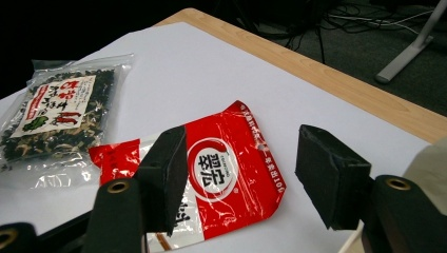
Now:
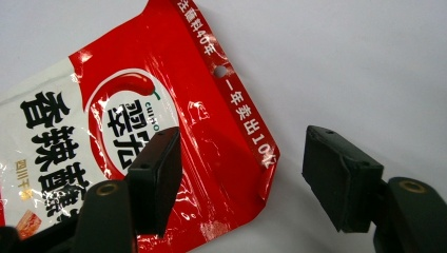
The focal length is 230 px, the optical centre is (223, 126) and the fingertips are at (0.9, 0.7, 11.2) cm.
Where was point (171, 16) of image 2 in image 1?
[238, 116]
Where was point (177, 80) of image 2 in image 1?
[238, 147]
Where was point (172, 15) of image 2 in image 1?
[239, 116]
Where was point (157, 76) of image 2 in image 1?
[228, 143]
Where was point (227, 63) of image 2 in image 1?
[265, 144]
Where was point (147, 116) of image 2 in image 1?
[221, 162]
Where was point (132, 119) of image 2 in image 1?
[213, 162]
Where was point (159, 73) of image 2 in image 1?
[229, 142]
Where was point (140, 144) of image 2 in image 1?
[216, 175]
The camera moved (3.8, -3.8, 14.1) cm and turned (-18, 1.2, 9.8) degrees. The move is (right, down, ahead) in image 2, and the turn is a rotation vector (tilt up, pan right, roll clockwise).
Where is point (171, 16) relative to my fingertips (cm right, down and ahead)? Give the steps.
In image 1: (238, 116)
Lens distortion: small
With the camera's turn undone = (238, 116) rotated by (18, -1.2, -9.8) degrees = (225, 38)
Disparity in x = 225 - 171 = 54 px
Pixels from centre = 225 - 223 = 2 px
Depth = (focal length * move right - pixels from centre * move ahead) / disparity = (230 * 3.8 - 2 * 14.1) / 54 = (874 - 28.2) / 54 = 845.8 / 54 = 15.7 cm
Right of the camera = (x - centre x) * depth / focal length = (171 - 223) * 15.7 / 230 = -3.5 cm
Down from the camera = (y - centre y) * depth / focal length = (16 - 126) * 15.7 / 230 = -7.5 cm
Offset = (right, down, depth) - fingertips = (-3.5, -7.5, 15.7) - (0.9, 0.7, 11.2) = (-4.4, -8.2, 4.5) cm
Between the fingers? no
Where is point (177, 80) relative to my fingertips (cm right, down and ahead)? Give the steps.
In image 1: (238, 147)
Lens distortion: small
With the camera's turn undone = (238, 147) rotated by (18, -1.2, -9.8) degrees = (231, 72)
Disparity in x = 231 - 177 = 54 px
Pixels from centre = 231 - 223 = 8 px
Depth = (focal length * move right - pixels from centre * move ahead) / disparity = (230 * 3.8 - 8 * 14.1) / 54 = (874 - 112.8) / 54 = 761.2 / 54 = 14.1 cm
Right of the camera = (x - centre x) * depth / focal length = (177 - 223) * 14.1 / 230 = -2.8 cm
Down from the camera = (y - centre y) * depth / focal length = (80 - 126) * 14.1 / 230 = -2.8 cm
Offset = (right, down, depth) - fingertips = (-2.8, -2.8, 14.1) - (0.9, 0.7, 11.2) = (-3.7, -3.5, 2.9) cm
Between the fingers? no
